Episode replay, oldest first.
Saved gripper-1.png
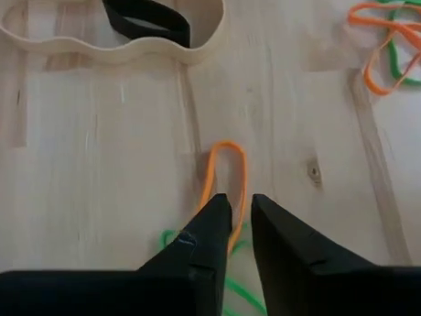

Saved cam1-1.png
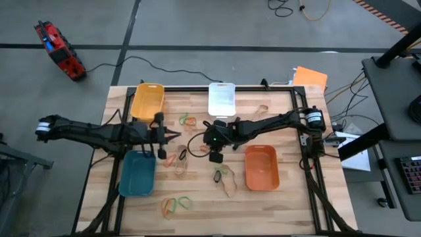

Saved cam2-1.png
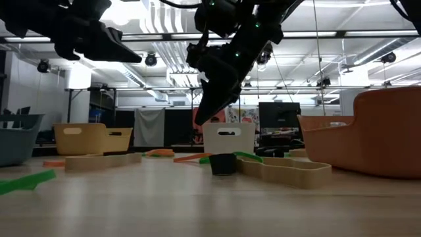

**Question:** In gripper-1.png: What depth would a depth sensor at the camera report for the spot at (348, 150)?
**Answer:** Approximately 18.6 centimetres.

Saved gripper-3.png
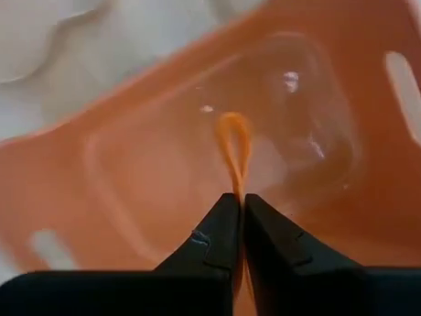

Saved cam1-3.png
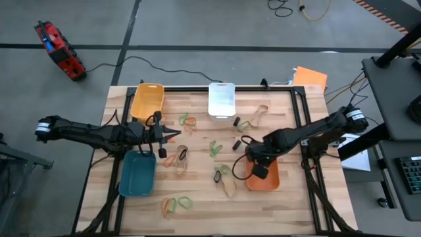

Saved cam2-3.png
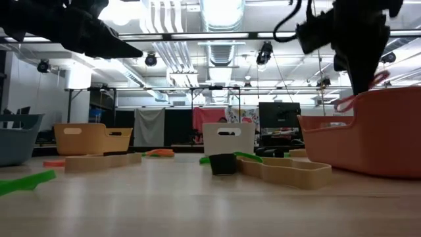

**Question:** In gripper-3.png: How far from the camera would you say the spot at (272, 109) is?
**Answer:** Approximately 18.9 centimetres.

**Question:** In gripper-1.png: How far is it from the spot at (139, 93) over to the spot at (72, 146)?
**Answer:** Approximately 5.2 centimetres.

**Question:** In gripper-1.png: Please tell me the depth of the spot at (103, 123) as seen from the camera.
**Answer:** Approximately 18.4 centimetres.

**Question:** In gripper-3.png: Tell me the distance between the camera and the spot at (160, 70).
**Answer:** Approximately 18.9 centimetres.

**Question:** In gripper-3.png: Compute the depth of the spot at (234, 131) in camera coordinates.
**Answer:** Approximately 19.4 centimetres.

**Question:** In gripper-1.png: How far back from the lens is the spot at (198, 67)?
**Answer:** Approximately 19.5 centimetres.

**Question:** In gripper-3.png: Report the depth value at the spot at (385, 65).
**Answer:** Approximately 17.2 centimetres.

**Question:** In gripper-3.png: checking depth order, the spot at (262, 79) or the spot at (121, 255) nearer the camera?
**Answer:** The spot at (262, 79).

